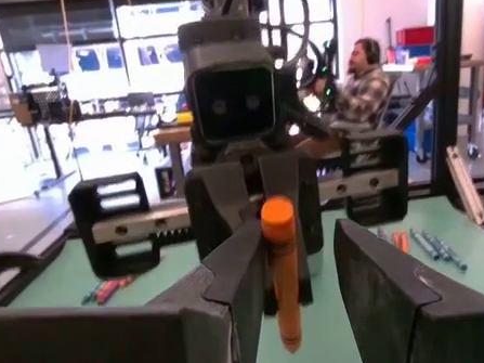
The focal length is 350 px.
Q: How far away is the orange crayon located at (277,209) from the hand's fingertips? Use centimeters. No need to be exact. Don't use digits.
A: two centimetres
